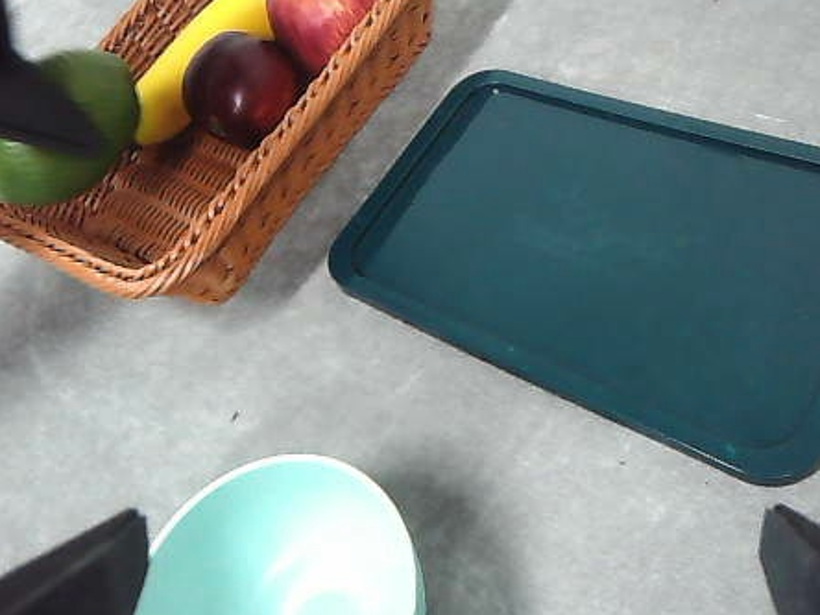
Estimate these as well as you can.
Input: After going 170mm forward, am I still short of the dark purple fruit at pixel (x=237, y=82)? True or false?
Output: true
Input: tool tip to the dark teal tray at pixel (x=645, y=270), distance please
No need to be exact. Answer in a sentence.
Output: From the end effector fingertips to the dark teal tray at pixel (x=645, y=270) it is 29cm.
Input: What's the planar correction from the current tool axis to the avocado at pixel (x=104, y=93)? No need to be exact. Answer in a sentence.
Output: To center the avocado at pixel (x=104, y=93) on the tool axis, the gripper moves 18cm left and 3cm up.
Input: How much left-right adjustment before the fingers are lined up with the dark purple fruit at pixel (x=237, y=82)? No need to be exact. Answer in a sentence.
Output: The left/right displacement of the dark purple fruit at pixel (x=237, y=82) relative to the tool tip is 12cm left.
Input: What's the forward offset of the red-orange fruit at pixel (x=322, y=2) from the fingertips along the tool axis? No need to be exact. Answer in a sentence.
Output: Along where the gripper points, the separation between its tips and the red-orange fruit at pixel (x=322, y=2) is 41cm.
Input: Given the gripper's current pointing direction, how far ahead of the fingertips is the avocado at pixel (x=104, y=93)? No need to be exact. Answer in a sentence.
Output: To be level with the avocado at pixel (x=104, y=93), the gripper must still advance 34cm.
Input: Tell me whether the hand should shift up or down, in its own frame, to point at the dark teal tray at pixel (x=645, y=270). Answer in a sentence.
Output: In the gripper's frame, the vertical direction toward the dark teal tray at pixel (x=645, y=270) is down.
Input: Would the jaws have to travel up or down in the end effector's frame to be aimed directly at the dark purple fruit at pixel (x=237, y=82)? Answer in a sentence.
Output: To aim directly at the dark purple fruit at pixel (x=237, y=82), the end effector must shift, in its own frame, up.
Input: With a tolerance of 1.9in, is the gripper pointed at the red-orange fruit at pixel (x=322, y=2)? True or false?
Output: false
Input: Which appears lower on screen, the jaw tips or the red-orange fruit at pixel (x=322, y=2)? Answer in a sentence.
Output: In the picture, the jaw tips appear lower than the red-orange fruit at pixel (x=322, y=2).
